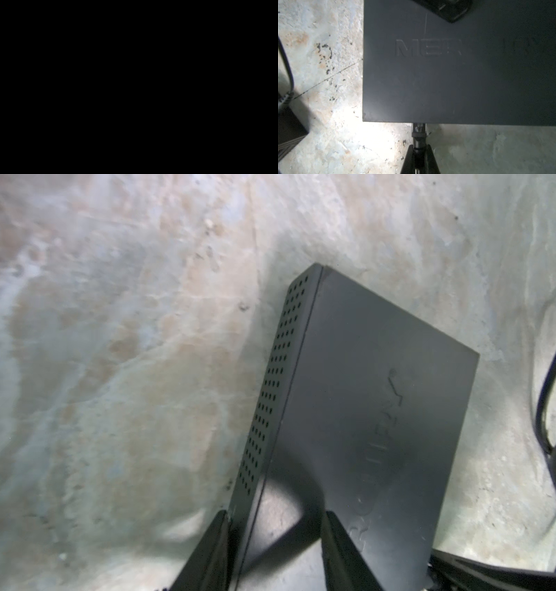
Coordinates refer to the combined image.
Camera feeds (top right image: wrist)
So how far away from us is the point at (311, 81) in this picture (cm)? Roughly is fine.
11 cm from the camera.
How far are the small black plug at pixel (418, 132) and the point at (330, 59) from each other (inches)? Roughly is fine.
Just about 4 in.
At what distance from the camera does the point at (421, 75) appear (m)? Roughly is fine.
Its depth is about 0.08 m.
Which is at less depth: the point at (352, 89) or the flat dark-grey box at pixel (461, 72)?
Should be the flat dark-grey box at pixel (461, 72).
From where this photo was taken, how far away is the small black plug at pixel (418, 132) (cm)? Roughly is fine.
The small black plug at pixel (418, 132) sits about 8 cm away.
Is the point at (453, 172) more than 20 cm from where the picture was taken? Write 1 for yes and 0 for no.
0
